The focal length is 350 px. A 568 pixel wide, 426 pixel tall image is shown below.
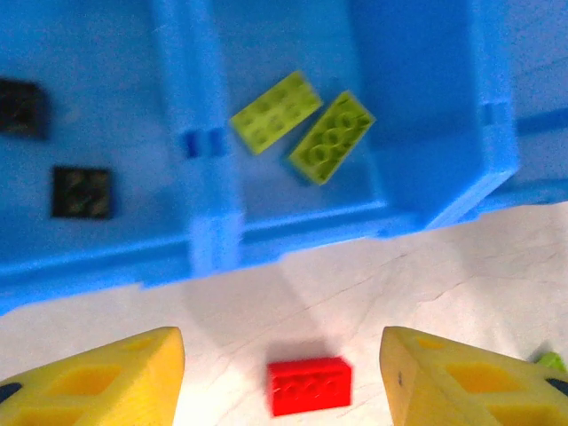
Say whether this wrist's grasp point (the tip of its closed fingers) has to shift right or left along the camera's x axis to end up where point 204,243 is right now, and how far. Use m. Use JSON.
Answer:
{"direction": "left", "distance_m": 0.035}

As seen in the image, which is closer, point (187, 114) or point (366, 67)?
point (187, 114)

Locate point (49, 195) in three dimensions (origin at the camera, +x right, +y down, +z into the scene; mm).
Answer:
(-146, -12, 220)

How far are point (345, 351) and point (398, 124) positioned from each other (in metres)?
0.185

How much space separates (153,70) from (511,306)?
1.244ft

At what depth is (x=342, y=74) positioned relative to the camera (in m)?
0.272

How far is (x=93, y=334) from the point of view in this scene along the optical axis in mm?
235

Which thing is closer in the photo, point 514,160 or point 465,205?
point 514,160

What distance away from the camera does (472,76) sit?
184mm

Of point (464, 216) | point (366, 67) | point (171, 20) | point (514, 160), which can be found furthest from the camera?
point (366, 67)

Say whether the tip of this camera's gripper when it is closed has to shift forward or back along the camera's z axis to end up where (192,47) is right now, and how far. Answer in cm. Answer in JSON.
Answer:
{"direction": "forward", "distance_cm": 4.6}

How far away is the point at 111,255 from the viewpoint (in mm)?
227

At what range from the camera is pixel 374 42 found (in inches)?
9.86

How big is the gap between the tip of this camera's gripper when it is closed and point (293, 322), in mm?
189

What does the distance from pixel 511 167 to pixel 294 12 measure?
0.608 feet

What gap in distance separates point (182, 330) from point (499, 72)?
255mm

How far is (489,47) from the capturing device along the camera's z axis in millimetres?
181

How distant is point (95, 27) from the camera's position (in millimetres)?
224

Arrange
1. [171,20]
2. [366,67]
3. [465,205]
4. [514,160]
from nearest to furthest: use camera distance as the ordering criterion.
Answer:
1. [171,20]
2. [514,160]
3. [465,205]
4. [366,67]

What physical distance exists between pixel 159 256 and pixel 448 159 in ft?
0.610

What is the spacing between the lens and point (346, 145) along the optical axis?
0.846ft

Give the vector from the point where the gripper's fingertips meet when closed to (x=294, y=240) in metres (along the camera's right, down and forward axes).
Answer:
(0.009, -0.019, 0.121)

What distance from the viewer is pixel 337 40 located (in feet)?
0.888

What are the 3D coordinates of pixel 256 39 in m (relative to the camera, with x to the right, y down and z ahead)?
(-0.017, -0.128, 0.253)

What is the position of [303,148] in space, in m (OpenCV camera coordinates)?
(0.018, -0.048, 0.254)

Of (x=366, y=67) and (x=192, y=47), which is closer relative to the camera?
(x=192, y=47)

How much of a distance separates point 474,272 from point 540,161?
111 mm
